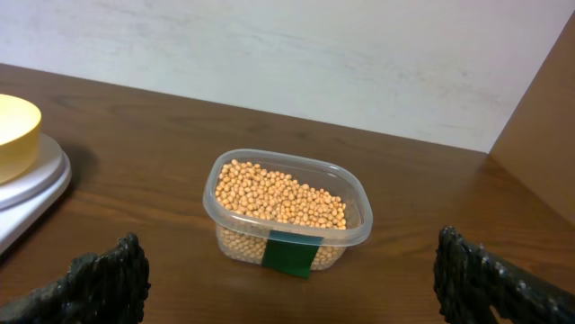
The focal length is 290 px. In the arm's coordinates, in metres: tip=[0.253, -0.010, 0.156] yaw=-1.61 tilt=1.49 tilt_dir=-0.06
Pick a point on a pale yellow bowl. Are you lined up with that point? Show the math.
Pale yellow bowl: at (21, 116)
Spot straight below the gripper: below the image
Gap right in the image ~ -0.249 m
Gap up in the image ~ 0.199 m
Image right, in the arm's axes = (cos(yaw), sin(yaw)) = (cos(-1.61), sin(-1.61)) = (-0.039, -0.999)
Image up, in the arm's axes = (-sin(yaw), cos(yaw)) = (0.999, -0.039)
Move = gap right * image right + gap up * image up = -0.249 * (-0.039, -0.999) + 0.199 * (0.999, -0.039) = (0.209, 0.241) m
New position = tip + move = (0.253, -0.010) + (0.209, 0.241) = (0.462, 0.231) m
Length of the move = sqrt(0.209**2 + 0.241**2) = 0.319 m
Lined up (within 0.02 m)? 0.319 >= 0.02, so no
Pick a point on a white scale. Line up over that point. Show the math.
White scale: at (32, 190)
Spot straight below the gripper: below the image
Gap right in the image ~ -0.214 m
Gap up in the image ~ 0.152 m
Image right, in the arm's axes = (cos(yaw), sin(yaw)) = (cos(-1.61), sin(-1.61)) = (-0.039, -0.999)
Image up, in the arm's axes = (-sin(yaw), cos(yaw)) = (0.999, -0.039)
Move = gap right * image right + gap up * image up = -0.214 * (-0.039, -0.999) + 0.152 * (0.999, -0.039) = (0.160, 0.208) m
New position = tip + move = (0.253, -0.010) + (0.160, 0.208) = (0.413, 0.198) m
Length of the move = sqrt(0.160**2 + 0.208**2) = 0.262 m
Lined up already (within 0.02 m)? 0.262 >= 0.02, so no
